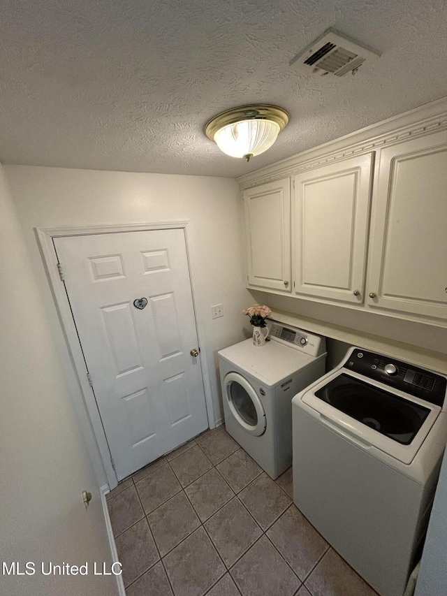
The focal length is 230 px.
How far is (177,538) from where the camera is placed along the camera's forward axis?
1.51 metres

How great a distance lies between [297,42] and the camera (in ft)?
2.03

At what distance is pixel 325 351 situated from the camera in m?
1.91

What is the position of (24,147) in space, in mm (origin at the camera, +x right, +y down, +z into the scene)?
(-922, -695, 1085)

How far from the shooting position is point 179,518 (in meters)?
1.62

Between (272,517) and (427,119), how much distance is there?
7.87 feet

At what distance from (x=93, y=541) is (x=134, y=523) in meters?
0.77

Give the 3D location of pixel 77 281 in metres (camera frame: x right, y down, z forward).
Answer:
(-0.94, -0.10, 1.51)

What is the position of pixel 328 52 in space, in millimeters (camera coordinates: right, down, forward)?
(293, -684, 654)

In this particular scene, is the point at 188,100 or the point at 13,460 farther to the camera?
the point at 188,100

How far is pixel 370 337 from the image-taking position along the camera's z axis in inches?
65.8

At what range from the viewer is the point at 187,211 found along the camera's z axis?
186 centimetres

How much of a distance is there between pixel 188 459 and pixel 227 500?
477 mm

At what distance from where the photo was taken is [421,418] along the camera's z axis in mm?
1152

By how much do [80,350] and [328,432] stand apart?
160 centimetres

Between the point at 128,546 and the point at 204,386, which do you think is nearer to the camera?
the point at 128,546

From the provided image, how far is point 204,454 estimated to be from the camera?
2078 millimetres

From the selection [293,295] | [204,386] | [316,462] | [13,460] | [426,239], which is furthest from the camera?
[204,386]

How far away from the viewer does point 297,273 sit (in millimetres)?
1778

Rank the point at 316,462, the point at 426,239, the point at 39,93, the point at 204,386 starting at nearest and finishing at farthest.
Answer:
the point at 39,93
the point at 426,239
the point at 316,462
the point at 204,386

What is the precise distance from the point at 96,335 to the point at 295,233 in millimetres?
1583

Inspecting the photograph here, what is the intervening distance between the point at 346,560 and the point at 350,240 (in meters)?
1.84

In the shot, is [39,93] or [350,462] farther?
[350,462]
